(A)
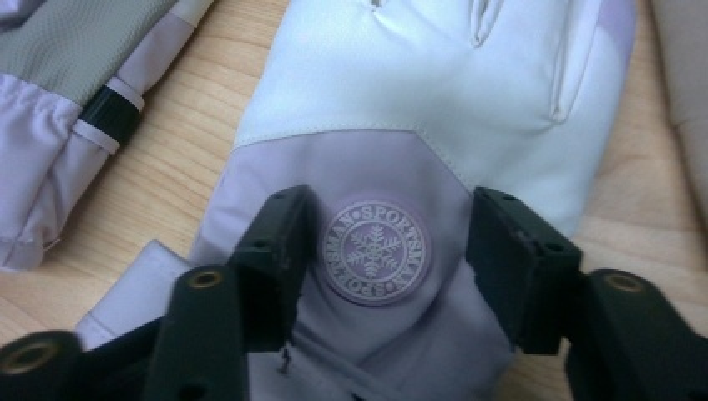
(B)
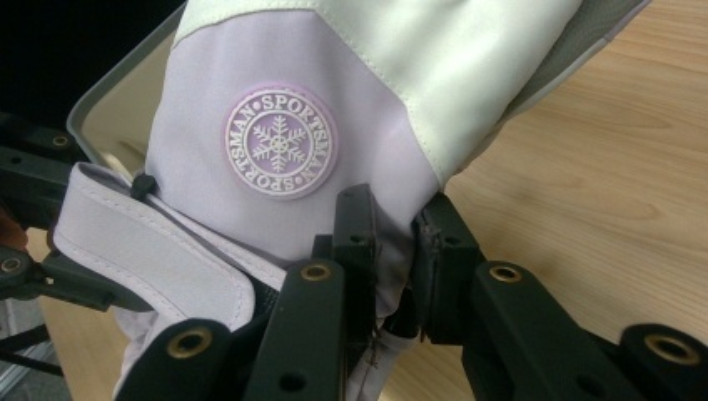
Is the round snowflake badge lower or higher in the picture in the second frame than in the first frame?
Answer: higher
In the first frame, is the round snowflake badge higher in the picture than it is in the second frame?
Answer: no
